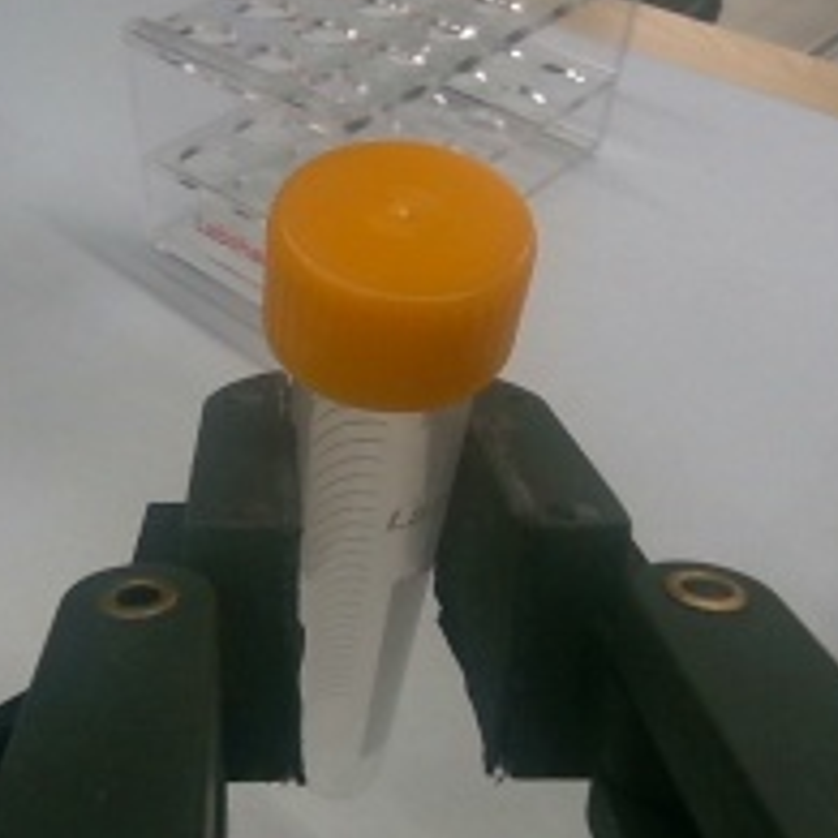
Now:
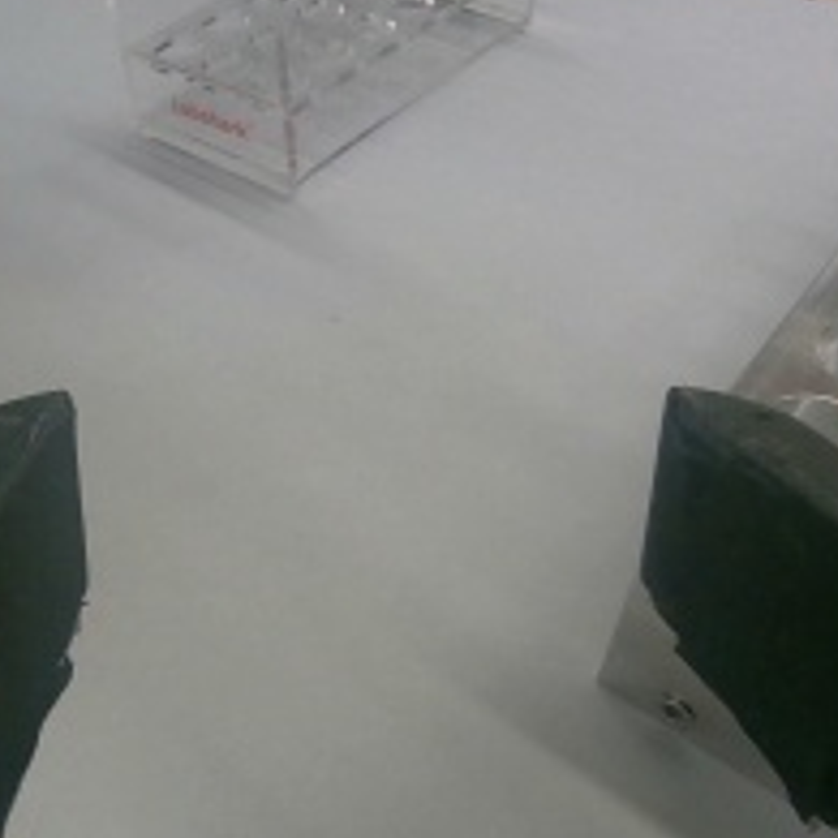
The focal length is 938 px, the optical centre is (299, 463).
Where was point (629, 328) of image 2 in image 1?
[736, 560]
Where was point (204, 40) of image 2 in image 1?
[237, 152]
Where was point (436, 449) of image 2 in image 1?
hidden
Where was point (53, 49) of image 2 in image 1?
[59, 128]
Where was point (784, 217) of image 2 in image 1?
out of view
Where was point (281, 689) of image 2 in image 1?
out of view
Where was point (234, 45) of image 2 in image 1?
[279, 171]
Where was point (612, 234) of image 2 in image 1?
[707, 427]
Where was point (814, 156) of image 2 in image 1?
out of view
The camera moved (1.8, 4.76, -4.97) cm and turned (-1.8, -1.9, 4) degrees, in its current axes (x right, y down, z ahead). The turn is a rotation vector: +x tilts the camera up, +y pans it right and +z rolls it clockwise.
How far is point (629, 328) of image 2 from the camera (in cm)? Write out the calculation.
Same point in image 1: (736, 560)
Lens distortion: small
Corrected for the turn = (736, 560) rotated by (1.8, 1.9, -4) degrees = (778, 499)
Disparity in y = 499 − 328 = 171 px
Pixels from centre = 499 − 463 = 36 px
Depth = (focal length × move down − pixels from centre × move ahead) ÷ disparity = (938 × 4.76 − 36 × (-4.97)) ÷ 171 = (4464.88 − (-178.92)) ÷ 171 = 4643.8 ÷ 171 = 27.2 cm
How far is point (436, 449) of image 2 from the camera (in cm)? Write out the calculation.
Same point in image 1: hidden, so can't triangulate
Depth by eye ≈ 24.6 cm
